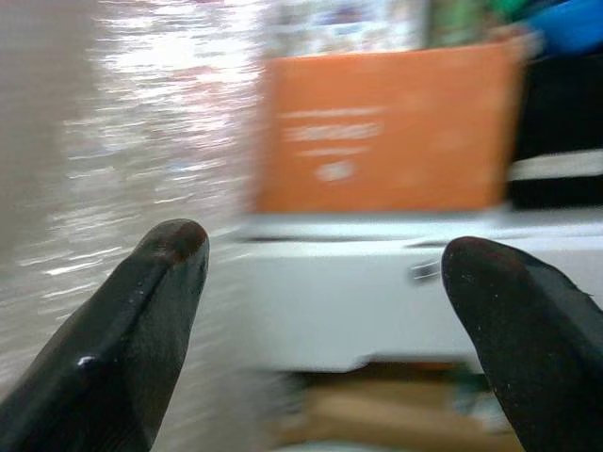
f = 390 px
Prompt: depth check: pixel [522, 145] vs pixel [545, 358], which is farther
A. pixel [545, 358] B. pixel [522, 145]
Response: B

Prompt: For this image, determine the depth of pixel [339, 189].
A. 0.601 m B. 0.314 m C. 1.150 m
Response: B

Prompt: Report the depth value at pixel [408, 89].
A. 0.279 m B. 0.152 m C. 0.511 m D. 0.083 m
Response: A

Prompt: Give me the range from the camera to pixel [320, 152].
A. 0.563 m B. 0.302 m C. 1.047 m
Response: B

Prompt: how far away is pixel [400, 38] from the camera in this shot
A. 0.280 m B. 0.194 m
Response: A

